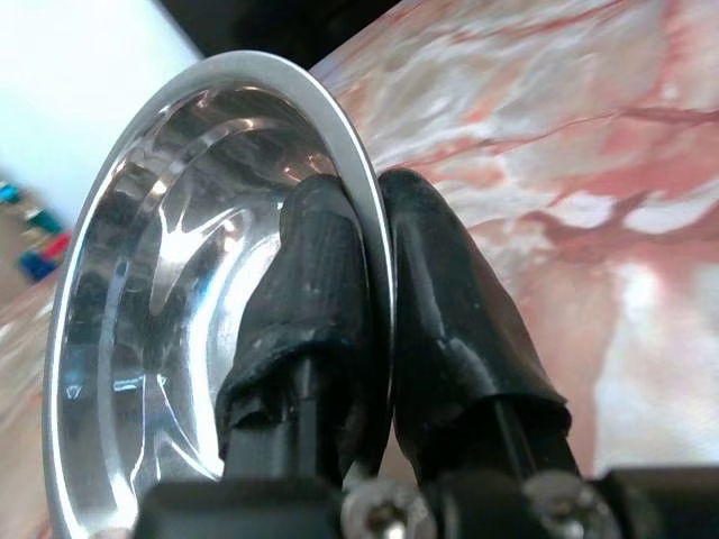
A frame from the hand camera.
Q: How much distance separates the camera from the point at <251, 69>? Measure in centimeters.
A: Roughly 10.8 centimeters.
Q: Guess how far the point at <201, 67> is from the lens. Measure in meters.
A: Roughly 0.123 meters.
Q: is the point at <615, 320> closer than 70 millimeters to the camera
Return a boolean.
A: False
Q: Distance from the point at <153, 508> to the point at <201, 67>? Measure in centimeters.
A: Roughly 11.0 centimeters.
